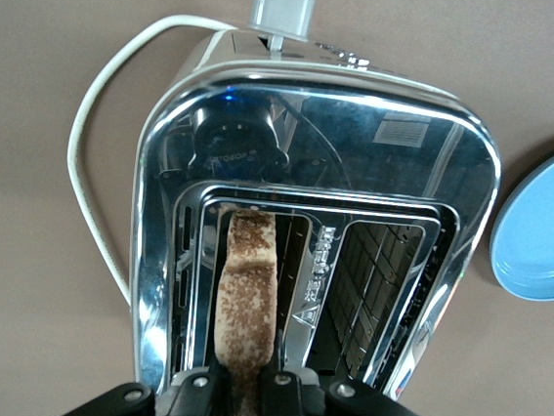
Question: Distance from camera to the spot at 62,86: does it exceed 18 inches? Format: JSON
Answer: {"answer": false}

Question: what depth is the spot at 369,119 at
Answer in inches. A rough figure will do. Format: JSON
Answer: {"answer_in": 5}

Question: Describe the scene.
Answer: A shiny chrome toaster sits on a plain brownish surface, with a slice of bread in its left slot and the right slot empty. Black gripper jaws reach in from the bottom edge near the bread. A pale cord curves around on the left, and part of a blue dish shows on the right.

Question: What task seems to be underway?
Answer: Handling bread at a toaster

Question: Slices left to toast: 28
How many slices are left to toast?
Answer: There are 28 slices left to toast.

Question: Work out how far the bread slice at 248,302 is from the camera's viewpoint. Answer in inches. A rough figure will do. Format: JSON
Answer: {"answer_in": 5}

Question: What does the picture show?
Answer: A gripper is at a slice of bread in a shiny two-slot toaster, with a blue dish partly visible to the right.

